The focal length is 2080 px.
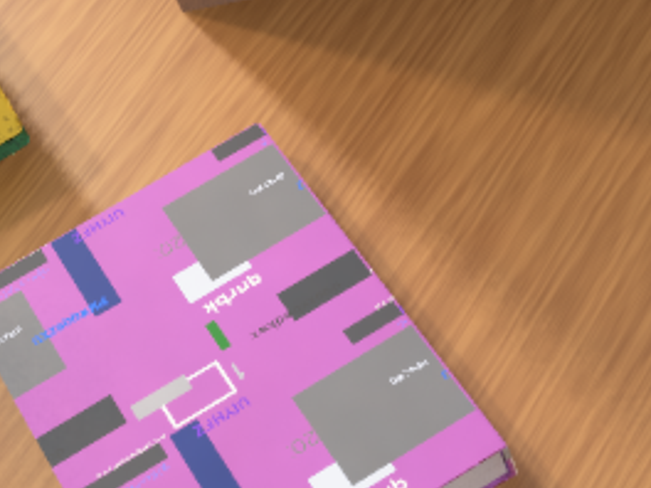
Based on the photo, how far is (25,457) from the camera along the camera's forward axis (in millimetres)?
698

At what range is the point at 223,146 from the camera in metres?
0.74

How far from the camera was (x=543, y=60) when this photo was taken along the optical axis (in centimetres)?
74.7

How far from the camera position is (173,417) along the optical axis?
0.67 metres

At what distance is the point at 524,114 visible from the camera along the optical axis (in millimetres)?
733
